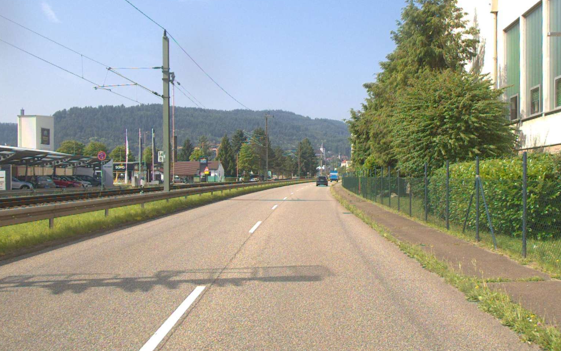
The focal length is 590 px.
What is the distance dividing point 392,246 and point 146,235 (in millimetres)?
6099

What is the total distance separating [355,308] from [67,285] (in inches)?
158

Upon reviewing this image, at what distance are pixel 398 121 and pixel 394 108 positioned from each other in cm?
408

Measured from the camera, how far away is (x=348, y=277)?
921 cm

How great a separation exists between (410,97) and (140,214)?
999cm

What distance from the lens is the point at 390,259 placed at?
36.6 ft

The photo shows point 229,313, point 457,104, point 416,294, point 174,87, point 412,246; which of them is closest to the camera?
point 229,313

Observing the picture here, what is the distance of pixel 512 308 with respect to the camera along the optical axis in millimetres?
6377

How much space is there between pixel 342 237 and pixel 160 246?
4.79 meters

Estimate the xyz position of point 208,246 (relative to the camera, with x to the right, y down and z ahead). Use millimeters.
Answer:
(-1559, 1471, 12990)

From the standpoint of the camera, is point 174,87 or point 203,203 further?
point 174,87

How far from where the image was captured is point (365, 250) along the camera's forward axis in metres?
12.5

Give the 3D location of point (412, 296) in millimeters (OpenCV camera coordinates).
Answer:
(1742, 1515, 7754)

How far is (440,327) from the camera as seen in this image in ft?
20.3

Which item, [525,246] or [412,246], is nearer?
[525,246]

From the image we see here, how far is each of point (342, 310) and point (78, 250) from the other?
6924 millimetres

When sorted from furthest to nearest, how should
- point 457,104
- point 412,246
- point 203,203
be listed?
point 203,203
point 457,104
point 412,246

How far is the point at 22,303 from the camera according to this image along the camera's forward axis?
718 centimetres

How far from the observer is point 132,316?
21.3 ft

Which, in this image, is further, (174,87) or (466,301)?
(174,87)

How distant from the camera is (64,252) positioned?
38.4 ft

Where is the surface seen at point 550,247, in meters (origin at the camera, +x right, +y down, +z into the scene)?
(5.04, 1.27, 10.92)

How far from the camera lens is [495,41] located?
26161mm
